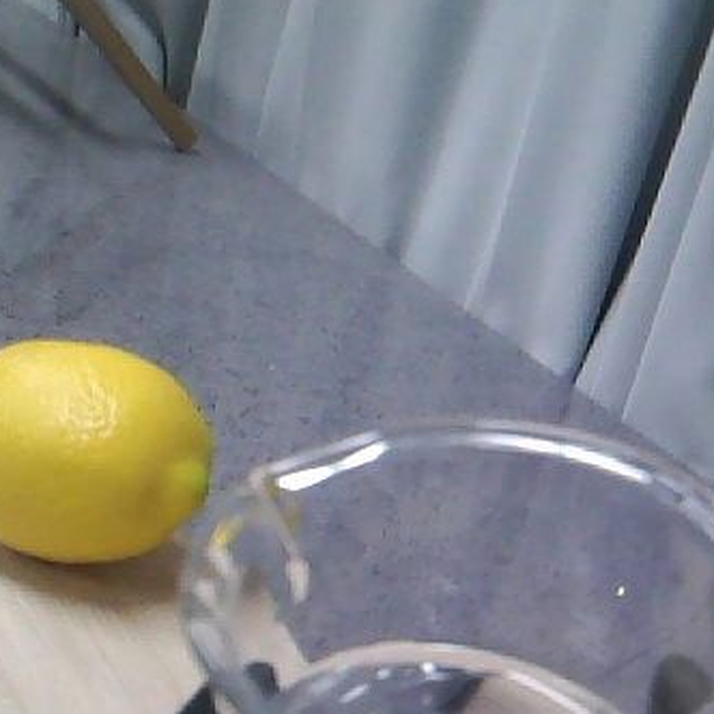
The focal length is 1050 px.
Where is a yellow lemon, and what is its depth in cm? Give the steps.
Position in the image: (69, 446)
Endpoints: (73, 340), (73, 562)
Size in pixels = 562 - 340 = 222 px
Actual size: about 6.5 cm
Depth = focal length * actual size / size in pixels = 1050 * 6.5 / 222 = 30.7 cm
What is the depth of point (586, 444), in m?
0.105
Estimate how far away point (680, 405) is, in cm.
59.9
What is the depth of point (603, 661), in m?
0.110
